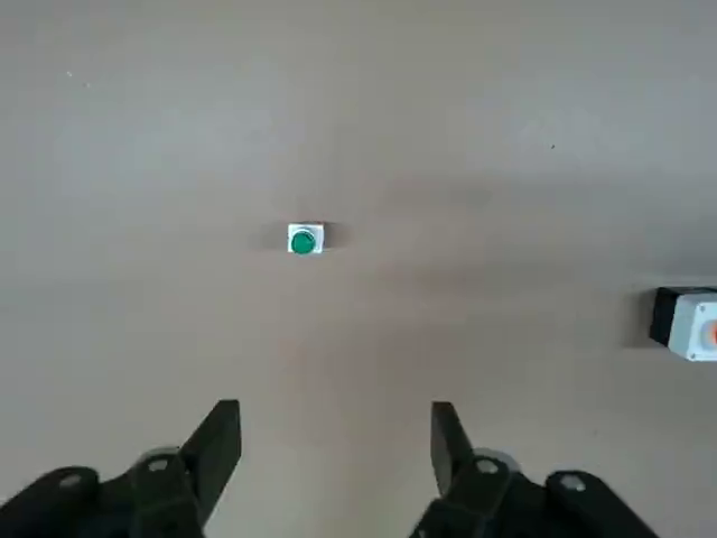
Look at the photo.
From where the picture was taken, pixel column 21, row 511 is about 0.09 m away.
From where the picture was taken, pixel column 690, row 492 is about 0.62 m away.
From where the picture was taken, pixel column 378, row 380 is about 0.55 m away.
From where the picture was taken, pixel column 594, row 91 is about 0.48 m away.
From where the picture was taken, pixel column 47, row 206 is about 0.49 m away.
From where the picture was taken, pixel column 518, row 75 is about 0.47 m away.
